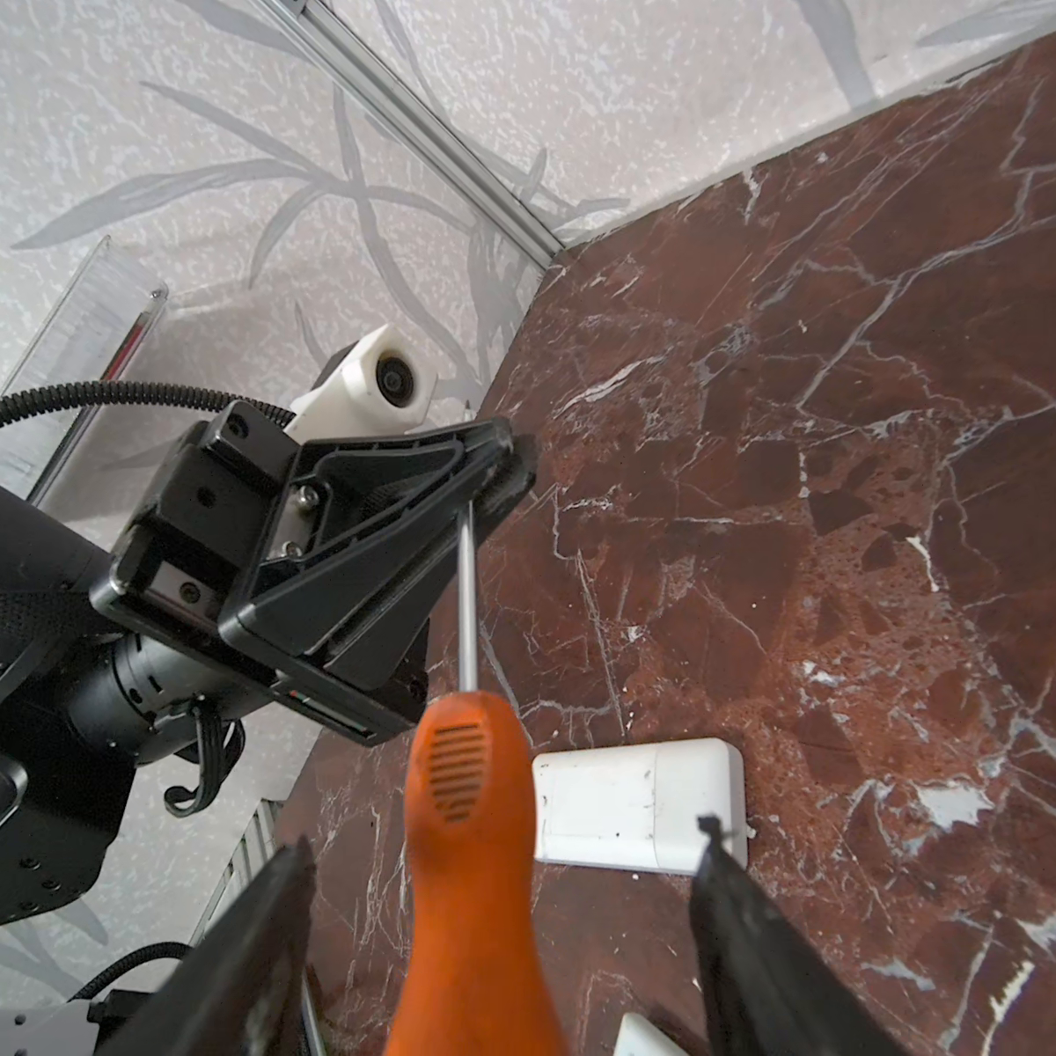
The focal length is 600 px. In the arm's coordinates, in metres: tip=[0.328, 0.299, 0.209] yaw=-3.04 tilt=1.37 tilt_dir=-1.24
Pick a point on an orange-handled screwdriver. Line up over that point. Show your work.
Orange-handled screwdriver: pixel (481, 826)
Going straight down, the gripper lands at: (486, 872)
Offset right in the picture ~ 0.011 m
Offset up in the picture ~ 0.001 m
Picture right, in the arm's axes = (cos(yaw), sin(yaw)) = (cos(-3.04), sin(-3.04)) = (-0.995, -0.101)
Picture up, in the arm's axes = (-sin(yaw), cos(yaw)) = (0.101, -0.995)
Move = offset right * picture right + offset up * picture up = 0.011 * (-0.995, -0.101) + 0.001 * (0.101, -0.995) = (-0.011, -0.002) m
Target = tip + move = (0.328, 0.299) + (-0.011, -0.002) = (0.317, 0.297) m
Length of the move = sqrt((-0.011)**2 + (-0.002)**2) = 0.011 m
Lined up before the move (within 0.02 m)? 0.011 < 0.02, so yes
